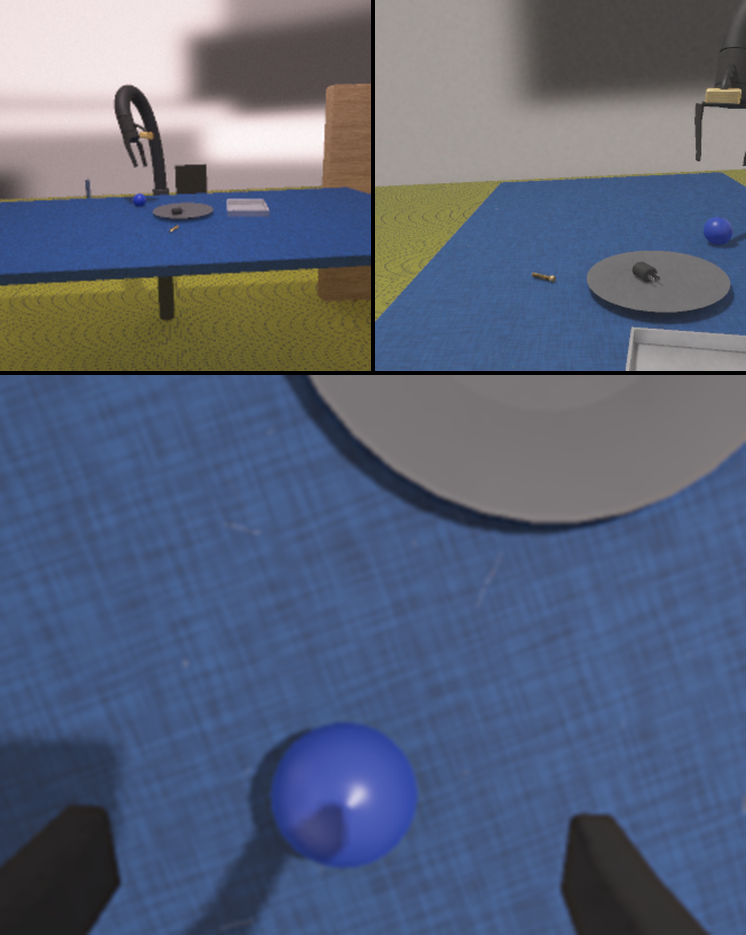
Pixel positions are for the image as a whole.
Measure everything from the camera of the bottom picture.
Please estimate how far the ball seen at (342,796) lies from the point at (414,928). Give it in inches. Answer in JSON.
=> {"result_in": 3.8}
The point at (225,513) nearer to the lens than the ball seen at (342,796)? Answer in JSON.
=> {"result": false}
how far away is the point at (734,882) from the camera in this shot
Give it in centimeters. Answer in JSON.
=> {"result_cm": 29.4}
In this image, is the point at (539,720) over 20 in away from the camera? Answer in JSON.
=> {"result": false}
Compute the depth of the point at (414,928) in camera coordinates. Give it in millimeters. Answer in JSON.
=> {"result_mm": 284}
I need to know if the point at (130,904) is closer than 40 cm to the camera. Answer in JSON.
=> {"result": true}
